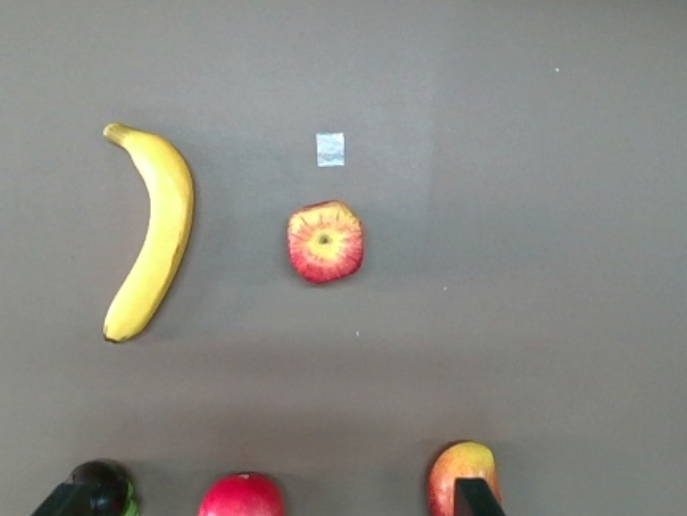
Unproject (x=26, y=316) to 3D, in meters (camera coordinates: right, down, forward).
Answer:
(-0.290, 0.054, 0.546)

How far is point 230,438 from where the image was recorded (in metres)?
0.562

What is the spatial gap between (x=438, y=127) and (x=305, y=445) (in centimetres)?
31.4

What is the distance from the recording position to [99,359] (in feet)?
1.811

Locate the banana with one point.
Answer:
(154,229)

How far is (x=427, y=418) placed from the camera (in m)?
0.570

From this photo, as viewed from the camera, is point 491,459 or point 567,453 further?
point 567,453

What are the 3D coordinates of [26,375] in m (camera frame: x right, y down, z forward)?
(-0.292, 0.108, 0.549)

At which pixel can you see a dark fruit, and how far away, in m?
(108, 488), 0.519 m

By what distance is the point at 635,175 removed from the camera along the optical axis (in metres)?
0.569

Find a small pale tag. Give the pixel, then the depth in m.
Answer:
(330, 150), 0.553 m

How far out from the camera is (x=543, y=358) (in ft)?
1.877

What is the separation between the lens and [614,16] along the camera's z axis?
0.560 meters

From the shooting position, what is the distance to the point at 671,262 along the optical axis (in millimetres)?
574

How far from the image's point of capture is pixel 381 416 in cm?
56.7

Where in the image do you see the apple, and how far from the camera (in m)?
[326,240], 0.498 m

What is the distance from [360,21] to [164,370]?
1.185 feet

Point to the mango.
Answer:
(446, 502)

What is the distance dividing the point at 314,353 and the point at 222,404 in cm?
9.7

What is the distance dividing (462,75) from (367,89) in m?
0.086

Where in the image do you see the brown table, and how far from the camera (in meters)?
(597, 65), 0.562 meters
